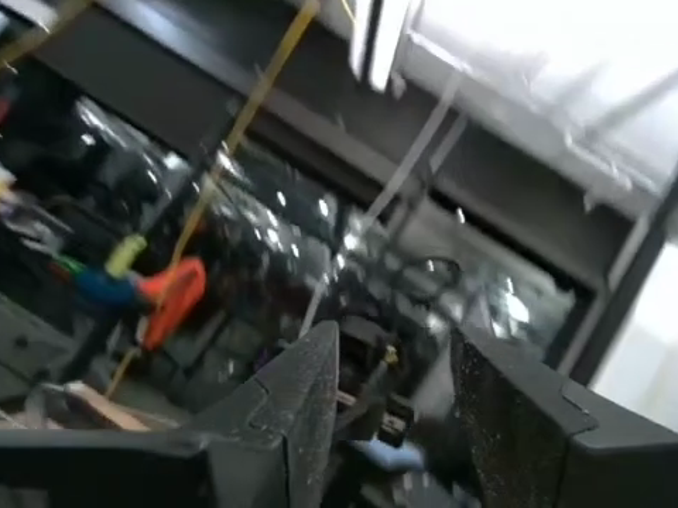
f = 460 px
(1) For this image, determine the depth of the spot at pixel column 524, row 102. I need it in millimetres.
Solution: 3076
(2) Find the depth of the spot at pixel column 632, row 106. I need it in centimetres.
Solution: 260.6
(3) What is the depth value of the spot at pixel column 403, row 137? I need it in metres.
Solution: 3.584
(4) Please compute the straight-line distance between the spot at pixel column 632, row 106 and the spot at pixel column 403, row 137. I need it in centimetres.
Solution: 155.0
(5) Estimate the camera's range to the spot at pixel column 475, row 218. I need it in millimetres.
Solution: 3639
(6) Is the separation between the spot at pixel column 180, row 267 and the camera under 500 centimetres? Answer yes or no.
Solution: yes
